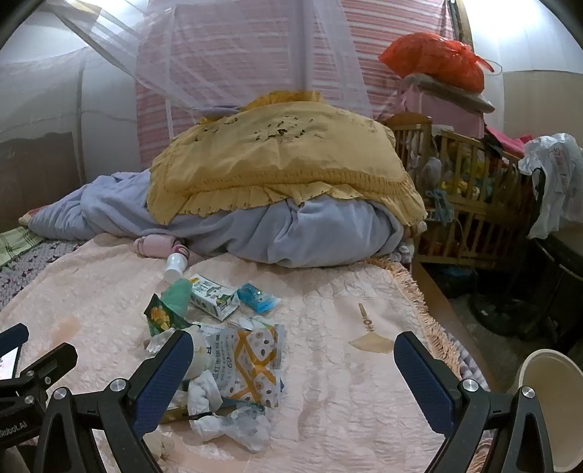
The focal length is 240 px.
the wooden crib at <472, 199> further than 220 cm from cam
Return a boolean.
False
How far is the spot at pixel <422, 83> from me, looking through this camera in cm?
Approx. 90.7 cm.
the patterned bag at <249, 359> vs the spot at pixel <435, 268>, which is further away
The spot at pixel <435, 268>.
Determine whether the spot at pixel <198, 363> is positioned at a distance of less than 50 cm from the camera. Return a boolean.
True
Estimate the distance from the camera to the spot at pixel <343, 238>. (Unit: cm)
Approx. 43.4 cm.
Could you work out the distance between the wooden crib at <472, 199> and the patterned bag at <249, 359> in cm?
Approx. 114.9 cm.
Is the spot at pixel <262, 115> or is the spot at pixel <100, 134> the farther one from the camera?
The spot at pixel <100, 134>.
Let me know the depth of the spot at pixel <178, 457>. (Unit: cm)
Approx. 15.0 cm.
